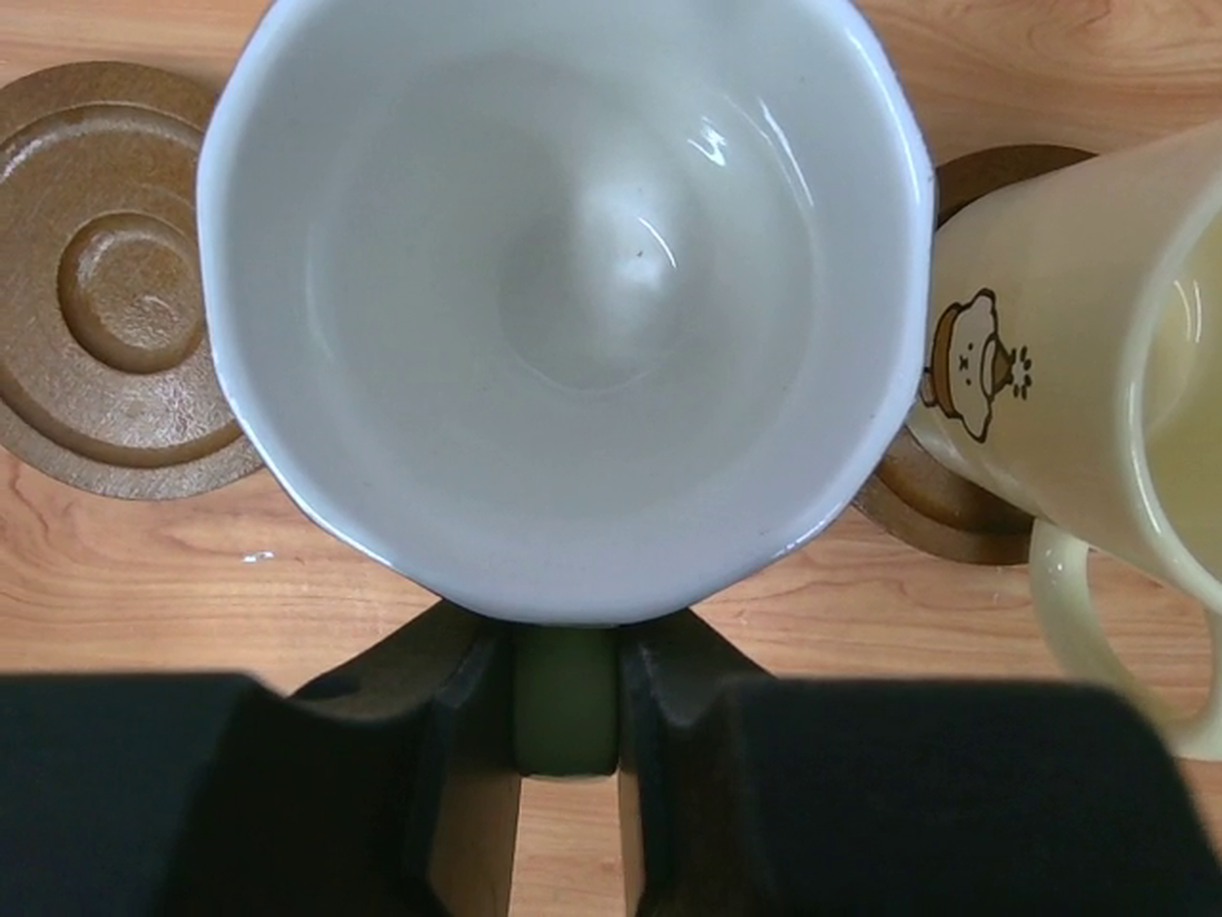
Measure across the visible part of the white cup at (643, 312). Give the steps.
Actual size: about 8.2 cm
Edge pixels: (209, 312), (923, 312)
Apparent size = 923 - 209 = 714 px
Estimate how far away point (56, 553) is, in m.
0.21
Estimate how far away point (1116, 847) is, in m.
0.03
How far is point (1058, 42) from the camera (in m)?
0.19
